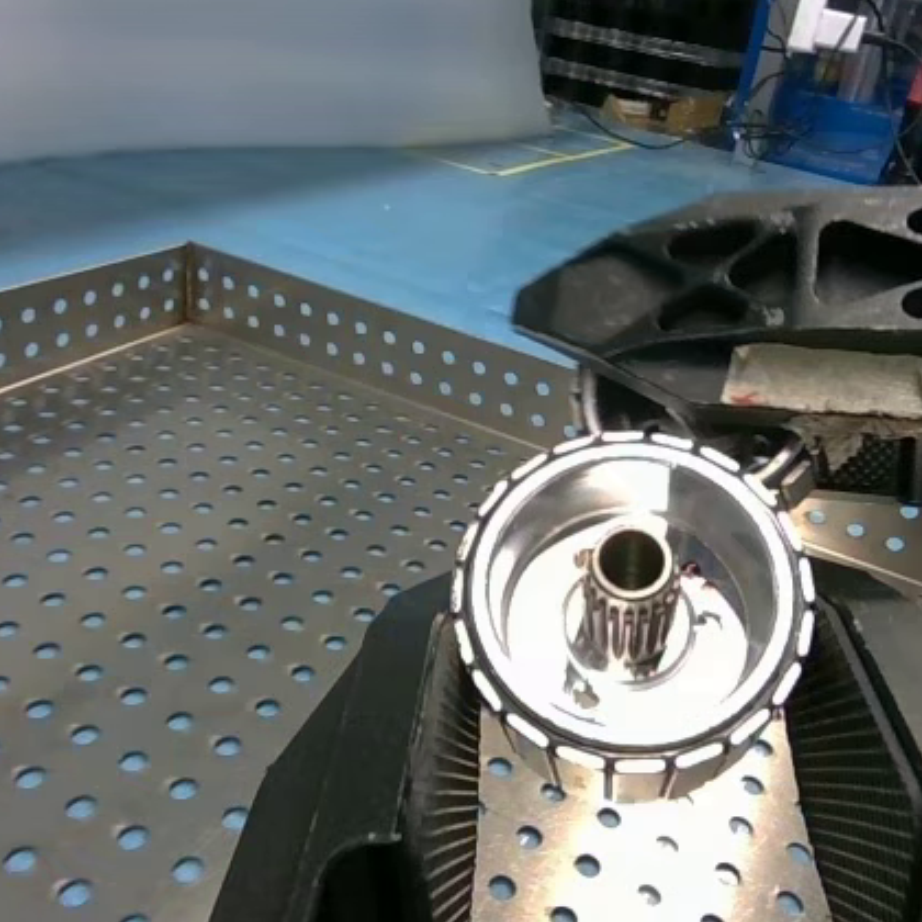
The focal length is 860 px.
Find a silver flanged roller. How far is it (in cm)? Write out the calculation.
Location: (633, 598)
Edge pixels: (633, 433), (633, 800)
Size in pixels = 800 - 433 = 367 px
Real size ≈ 3.7 cm
Depth = focal length * real size / size in pixels = 860 * 3.7 / 367 = 8.7 cm
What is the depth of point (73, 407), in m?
0.353
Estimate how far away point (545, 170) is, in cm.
99.6
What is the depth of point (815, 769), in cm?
8.1
